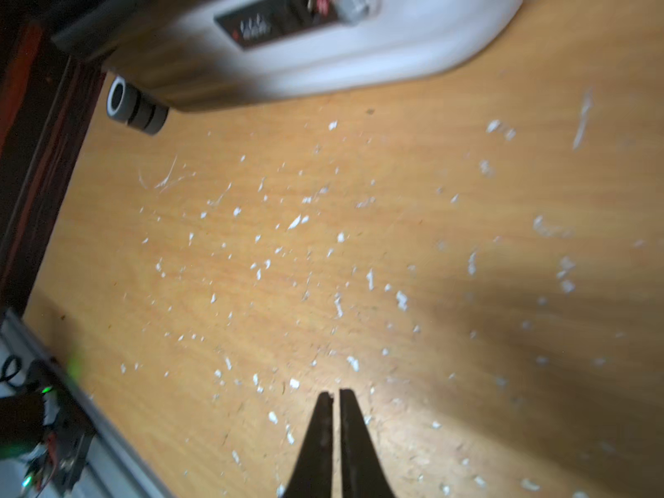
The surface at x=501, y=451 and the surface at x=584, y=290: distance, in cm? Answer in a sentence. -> The surface at x=584, y=290 lies at a distance from the surface at x=501, y=451 of about 8.5 cm.
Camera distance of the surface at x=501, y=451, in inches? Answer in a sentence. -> The z-distance from the camera to the surface at x=501, y=451 is 5.6 in.
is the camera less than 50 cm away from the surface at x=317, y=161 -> Yep
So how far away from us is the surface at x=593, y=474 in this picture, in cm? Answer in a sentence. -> The surface at x=593, y=474 is at a depth of 12.7 cm.
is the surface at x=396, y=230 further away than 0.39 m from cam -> Nope
